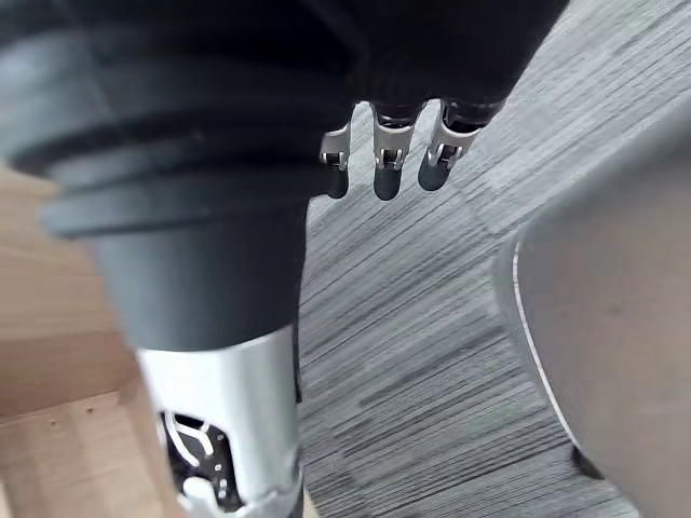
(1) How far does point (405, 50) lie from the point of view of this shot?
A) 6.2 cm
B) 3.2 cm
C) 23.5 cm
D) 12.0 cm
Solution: A
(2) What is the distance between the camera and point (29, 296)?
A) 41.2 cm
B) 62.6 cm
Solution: A
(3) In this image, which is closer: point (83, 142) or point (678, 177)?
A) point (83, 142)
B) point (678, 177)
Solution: A
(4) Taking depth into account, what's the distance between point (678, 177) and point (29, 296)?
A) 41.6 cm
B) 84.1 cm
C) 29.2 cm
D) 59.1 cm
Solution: D
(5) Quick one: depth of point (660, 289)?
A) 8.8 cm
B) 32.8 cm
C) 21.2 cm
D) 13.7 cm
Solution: D
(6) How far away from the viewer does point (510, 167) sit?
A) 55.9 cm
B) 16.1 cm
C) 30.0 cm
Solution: A
